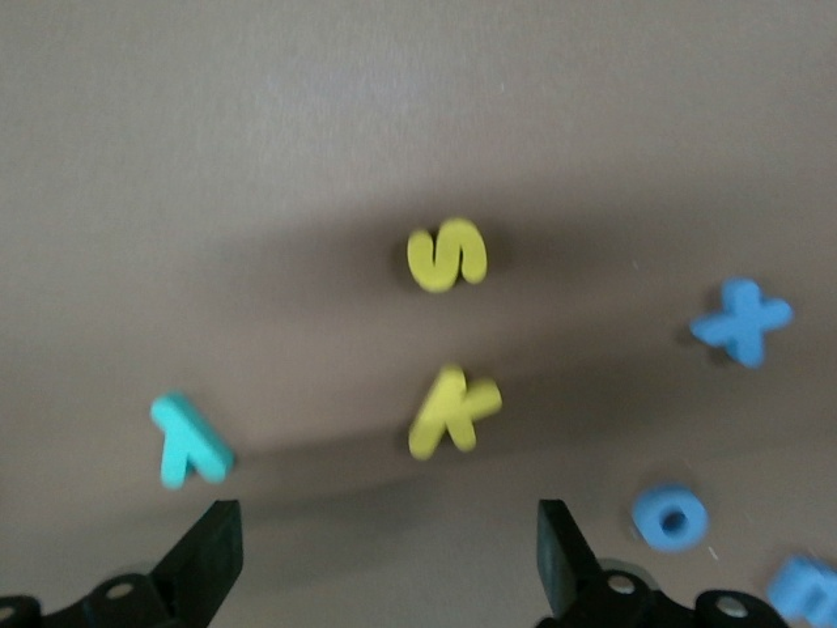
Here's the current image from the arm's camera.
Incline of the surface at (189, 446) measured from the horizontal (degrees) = 8
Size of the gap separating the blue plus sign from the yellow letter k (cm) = 7
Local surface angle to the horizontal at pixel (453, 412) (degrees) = 6
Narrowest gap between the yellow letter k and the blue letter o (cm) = 7
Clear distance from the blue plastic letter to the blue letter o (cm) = 15
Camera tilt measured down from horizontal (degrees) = 75
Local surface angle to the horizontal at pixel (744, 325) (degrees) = 5
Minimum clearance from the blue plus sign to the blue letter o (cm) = 5
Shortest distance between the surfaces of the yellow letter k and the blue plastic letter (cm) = 6
